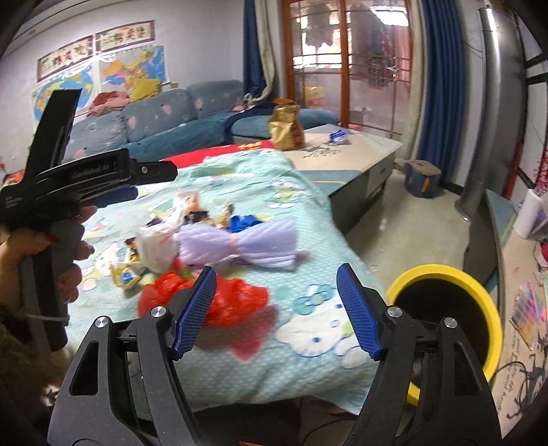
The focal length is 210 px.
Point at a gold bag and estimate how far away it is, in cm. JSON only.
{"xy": [284, 127], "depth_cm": 103.7}
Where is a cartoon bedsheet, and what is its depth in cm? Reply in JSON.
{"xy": [297, 347], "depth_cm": 18.1}
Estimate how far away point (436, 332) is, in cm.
5.8
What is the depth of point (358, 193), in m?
0.989
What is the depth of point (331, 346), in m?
0.179
